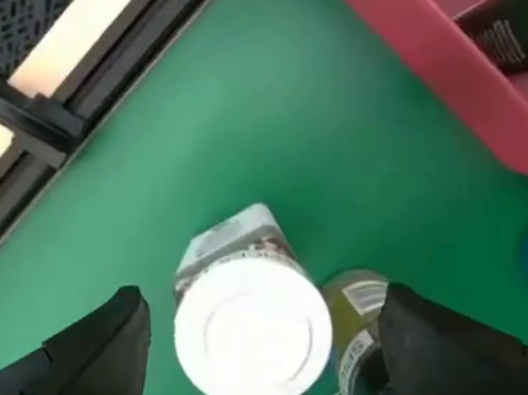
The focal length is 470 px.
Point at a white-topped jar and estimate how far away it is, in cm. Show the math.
Location: (250, 324)
Opposite edges: (178, 357), (310, 279)
Apparent size = sqrt((310 - 178)**2 + (357 - 279)**2) = 153 px
Physical size ~ 4.7 cm
Distance = focal length * physical size / apparent size = 470 * 4.7 / 153 = 14.4 cm
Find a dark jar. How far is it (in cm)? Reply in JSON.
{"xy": [353, 311], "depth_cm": 19.3}
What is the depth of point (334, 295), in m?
0.220
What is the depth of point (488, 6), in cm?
17.6
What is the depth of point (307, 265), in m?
0.244
